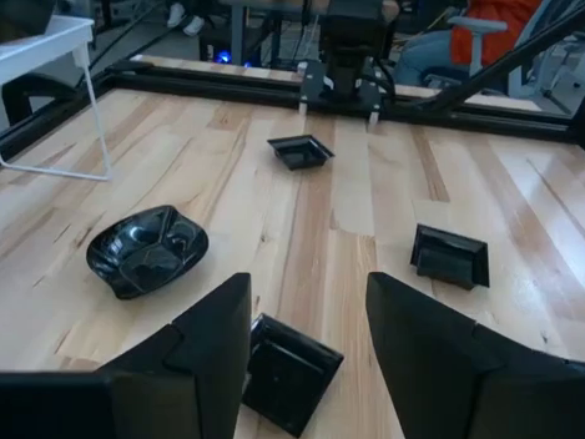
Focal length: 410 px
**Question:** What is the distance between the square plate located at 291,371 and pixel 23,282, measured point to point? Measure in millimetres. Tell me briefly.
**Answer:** Around 217 mm.

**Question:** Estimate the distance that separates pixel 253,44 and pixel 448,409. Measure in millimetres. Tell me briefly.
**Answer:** Straight line: 2428 mm.

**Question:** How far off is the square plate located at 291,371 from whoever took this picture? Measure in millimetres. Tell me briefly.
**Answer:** Looks like 248 mm.

